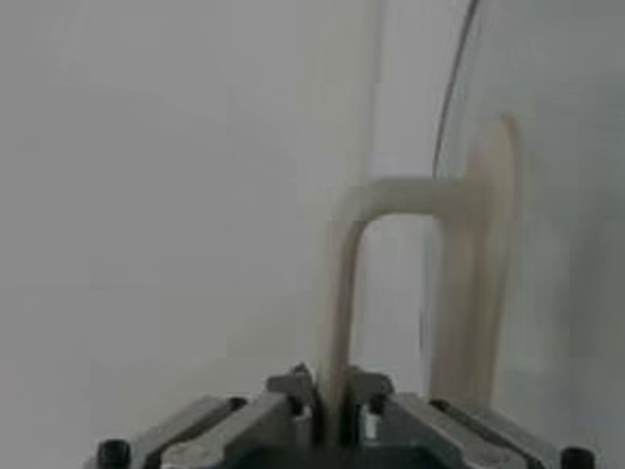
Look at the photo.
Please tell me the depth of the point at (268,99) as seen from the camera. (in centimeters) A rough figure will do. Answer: It's 49 centimeters away.
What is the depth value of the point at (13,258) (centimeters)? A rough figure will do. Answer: 51 centimeters or so.
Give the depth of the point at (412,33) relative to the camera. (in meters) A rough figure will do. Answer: About 0.41 meters.
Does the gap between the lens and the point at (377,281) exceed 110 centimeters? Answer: no
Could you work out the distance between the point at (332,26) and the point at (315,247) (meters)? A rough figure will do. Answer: 0.16 meters
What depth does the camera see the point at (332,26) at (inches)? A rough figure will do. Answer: Roughly 19 inches.
